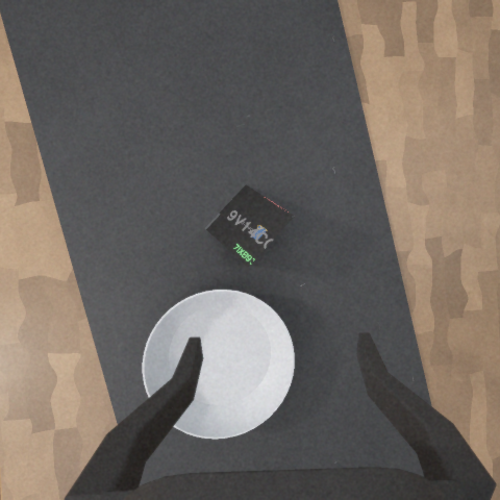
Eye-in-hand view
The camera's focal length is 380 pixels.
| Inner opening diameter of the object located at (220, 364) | 9 centimetres |
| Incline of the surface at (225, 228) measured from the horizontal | 49° |
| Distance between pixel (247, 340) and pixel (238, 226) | 8 centimetres |
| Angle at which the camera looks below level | 86° |
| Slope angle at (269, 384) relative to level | 47° |
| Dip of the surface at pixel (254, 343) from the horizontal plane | 0° |
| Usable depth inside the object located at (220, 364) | 2 centimetres |
